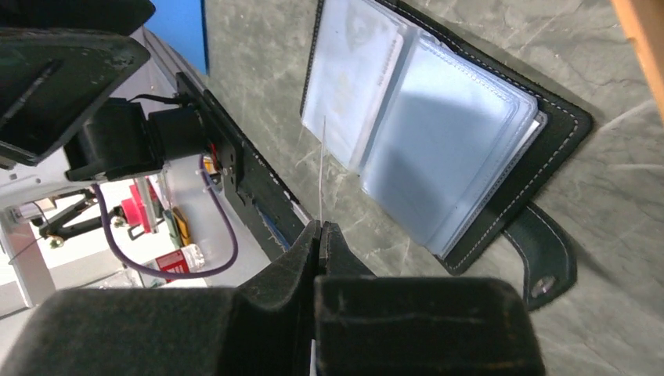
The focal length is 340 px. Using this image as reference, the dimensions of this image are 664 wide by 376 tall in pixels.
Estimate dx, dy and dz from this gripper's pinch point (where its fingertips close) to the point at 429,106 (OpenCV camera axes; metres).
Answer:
(0.048, -0.055, 0.007)

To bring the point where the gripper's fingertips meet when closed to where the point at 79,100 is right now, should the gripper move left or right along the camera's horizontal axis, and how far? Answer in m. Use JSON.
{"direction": "left", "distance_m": 0.125}

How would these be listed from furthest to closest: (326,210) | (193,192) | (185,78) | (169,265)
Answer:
(169,265), (193,192), (185,78), (326,210)

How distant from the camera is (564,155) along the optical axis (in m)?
0.123

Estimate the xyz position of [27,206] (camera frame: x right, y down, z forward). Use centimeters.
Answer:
(-74.6, 4.8, 80.5)

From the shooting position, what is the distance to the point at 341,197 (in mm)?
256

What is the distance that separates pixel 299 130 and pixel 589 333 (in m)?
0.220

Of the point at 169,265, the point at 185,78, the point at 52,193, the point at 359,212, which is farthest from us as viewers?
the point at 169,265

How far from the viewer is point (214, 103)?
415 mm

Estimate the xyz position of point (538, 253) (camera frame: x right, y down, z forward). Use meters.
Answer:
(0.081, 0.027, 0.137)

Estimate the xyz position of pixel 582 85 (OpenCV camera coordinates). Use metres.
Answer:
(0.085, -0.035, 0.116)

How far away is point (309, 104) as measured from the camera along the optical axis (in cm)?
23.2

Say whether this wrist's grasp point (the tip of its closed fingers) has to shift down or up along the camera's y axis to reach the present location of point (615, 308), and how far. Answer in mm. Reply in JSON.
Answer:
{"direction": "down", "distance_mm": 28}

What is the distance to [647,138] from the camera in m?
0.107

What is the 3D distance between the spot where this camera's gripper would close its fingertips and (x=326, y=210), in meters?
0.128

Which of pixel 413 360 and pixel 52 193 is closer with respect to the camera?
pixel 413 360

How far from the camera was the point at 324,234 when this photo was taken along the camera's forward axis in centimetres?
12.4

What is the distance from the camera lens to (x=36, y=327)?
31 millimetres

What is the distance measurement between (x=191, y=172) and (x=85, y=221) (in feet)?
3.304

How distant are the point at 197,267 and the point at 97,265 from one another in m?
1.320

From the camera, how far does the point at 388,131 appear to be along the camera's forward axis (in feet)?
0.597

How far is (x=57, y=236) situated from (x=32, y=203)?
53.9 centimetres

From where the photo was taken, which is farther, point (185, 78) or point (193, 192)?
point (193, 192)

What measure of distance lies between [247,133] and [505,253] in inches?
11.15

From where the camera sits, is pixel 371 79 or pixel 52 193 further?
pixel 52 193

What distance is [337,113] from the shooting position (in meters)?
0.211

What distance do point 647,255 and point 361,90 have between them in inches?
5.57
